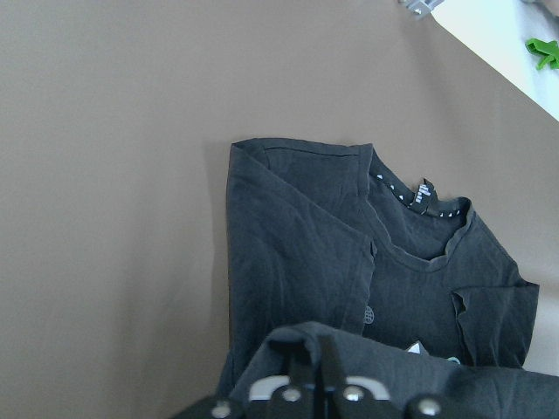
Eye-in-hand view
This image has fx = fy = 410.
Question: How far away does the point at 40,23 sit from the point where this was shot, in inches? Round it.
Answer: 12

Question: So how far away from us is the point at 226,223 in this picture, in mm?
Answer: 343

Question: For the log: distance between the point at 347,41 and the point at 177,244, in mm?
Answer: 349

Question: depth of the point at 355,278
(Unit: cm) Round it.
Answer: 41

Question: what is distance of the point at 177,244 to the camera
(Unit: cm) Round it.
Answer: 31

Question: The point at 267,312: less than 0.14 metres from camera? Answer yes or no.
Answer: no

